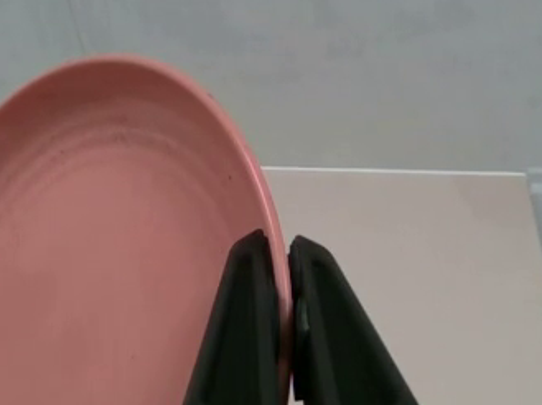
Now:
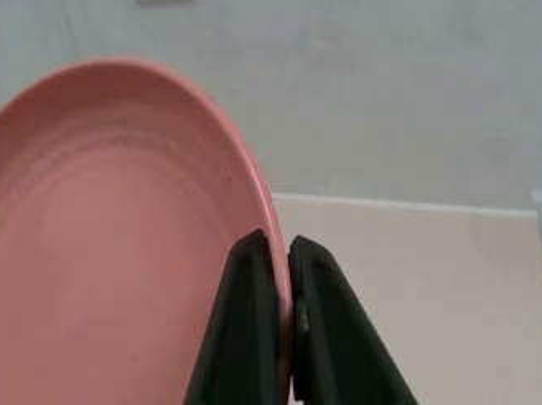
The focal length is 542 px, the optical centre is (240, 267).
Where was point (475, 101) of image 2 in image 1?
[462, 73]
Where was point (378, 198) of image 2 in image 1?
[373, 172]
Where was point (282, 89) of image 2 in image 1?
[279, 70]
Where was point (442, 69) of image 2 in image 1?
[430, 44]
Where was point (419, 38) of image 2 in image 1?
[407, 15]
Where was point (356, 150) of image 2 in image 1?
[351, 126]
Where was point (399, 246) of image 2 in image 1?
[394, 212]
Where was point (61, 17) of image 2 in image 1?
[67, 7]
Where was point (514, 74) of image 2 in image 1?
[498, 46]
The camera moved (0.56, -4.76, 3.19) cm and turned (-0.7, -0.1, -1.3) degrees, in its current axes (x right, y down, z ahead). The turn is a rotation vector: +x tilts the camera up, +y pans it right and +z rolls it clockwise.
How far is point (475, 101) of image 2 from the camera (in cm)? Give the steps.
In image 1: (462, 73)
Lens distortion: small
Without the rotation = (462, 73) rotated by (0.7, 0.1, 1.3) degrees = (469, 70)
Parallax in y = 70 − 101 = -31 px
Pixels from centre = 70 − 267 = -197 px
Depth = (focal length × move down − pixels from centre × move ahead) / parallax = (542 × (-4.76) − (-197) × 3.19) / (-31) = (-2579.92 − (-628.43)) / (-31) = -1951.49 / (-31) = 63.0 cm
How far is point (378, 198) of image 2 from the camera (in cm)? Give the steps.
In image 1: (373, 172)
Lens distortion: small
Without the rotation = (373, 172) rotated by (0.7, 0.1, 1.3) degrees = (376, 168)
Parallax in y = 168 − 198 = -30 px
Pixels from centre = 168 − 267 = -99 px
Depth = (focal length × move down − pixels from centre × move ahead) / parallax = (542 × (-4.76) − (-99) × 3.19) / (-30) = (-2579.92 − (-315.81)) / (-30) = -2264.11 / (-30) = 75.5 cm
